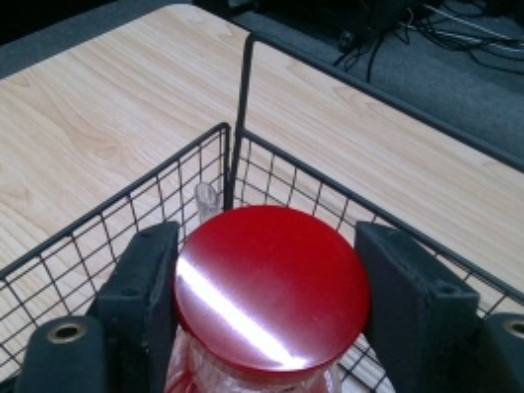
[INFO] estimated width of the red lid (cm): 3.6
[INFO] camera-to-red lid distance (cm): 7.9
